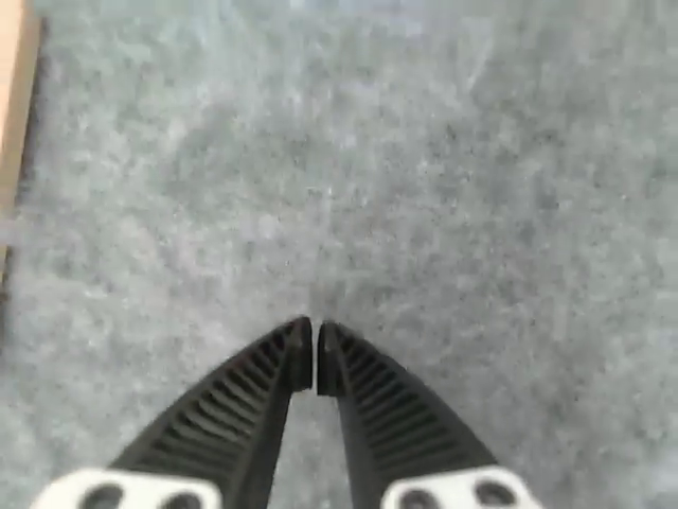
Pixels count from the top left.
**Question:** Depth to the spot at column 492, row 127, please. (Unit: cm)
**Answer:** About 13.9 centimeters.

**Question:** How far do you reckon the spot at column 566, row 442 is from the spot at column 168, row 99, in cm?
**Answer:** approx 14.9 centimeters

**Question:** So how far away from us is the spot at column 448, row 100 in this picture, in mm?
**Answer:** Maybe 141 millimeters.

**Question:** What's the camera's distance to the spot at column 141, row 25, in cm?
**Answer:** The spot at column 141, row 25 sits about 14.9 centimeters away.

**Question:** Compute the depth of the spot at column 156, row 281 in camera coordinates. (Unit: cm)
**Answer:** The camera is 14.1 centimeters from the spot at column 156, row 281.

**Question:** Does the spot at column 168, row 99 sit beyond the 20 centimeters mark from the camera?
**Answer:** No

